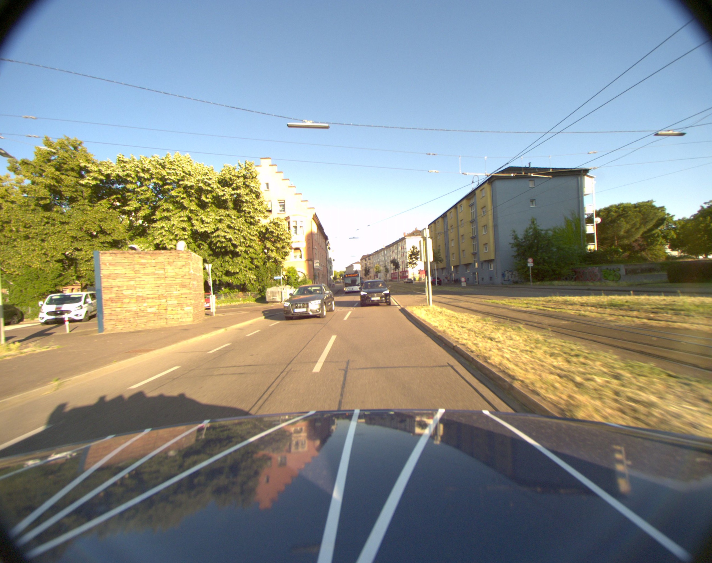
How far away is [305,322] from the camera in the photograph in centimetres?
1118

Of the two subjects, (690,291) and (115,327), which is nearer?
(115,327)

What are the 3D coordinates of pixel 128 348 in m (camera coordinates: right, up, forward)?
(-6.65, -1.88, 7.27)

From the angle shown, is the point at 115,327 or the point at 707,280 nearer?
the point at 115,327

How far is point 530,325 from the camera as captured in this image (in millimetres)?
7793

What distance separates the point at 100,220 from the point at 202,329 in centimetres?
2023

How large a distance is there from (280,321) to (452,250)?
46.1m

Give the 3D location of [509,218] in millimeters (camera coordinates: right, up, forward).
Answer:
(21396, 9176, 35150)

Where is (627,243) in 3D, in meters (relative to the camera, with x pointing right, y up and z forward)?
(37.83, 5.76, 35.06)

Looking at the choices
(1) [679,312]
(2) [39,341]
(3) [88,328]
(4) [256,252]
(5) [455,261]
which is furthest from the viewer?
(5) [455,261]

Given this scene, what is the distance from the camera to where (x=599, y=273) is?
27.7 metres

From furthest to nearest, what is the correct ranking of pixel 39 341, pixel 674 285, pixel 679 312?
pixel 674 285, pixel 39 341, pixel 679 312

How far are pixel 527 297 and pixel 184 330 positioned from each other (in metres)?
19.2

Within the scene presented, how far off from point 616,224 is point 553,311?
38053mm

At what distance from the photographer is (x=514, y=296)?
17.4 metres

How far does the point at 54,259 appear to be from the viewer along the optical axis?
19913 millimetres

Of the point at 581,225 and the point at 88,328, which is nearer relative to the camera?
the point at 88,328

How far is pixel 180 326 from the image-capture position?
1174 centimetres

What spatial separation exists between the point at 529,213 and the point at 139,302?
4286 cm

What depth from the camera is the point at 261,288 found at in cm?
2721

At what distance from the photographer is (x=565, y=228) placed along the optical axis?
35286 millimetres

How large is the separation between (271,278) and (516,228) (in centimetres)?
3359

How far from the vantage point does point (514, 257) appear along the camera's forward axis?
3525 cm
